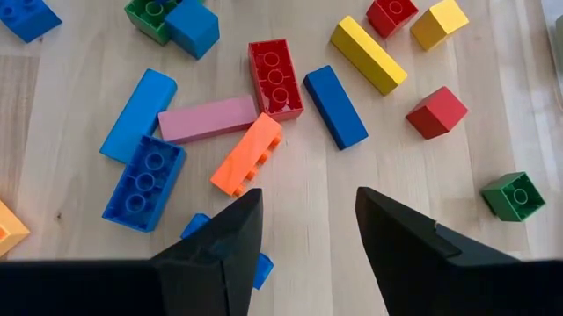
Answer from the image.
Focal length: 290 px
<question>If I slice the image with a vertical cut through the gripper, which piece, right or left, would contain the pink bar?</question>
<answer>left</answer>
<question>To line up the gripper with the pink bar, which way, right or left, should the pink bar be moved in the camera's view?</question>
<answer>right</answer>
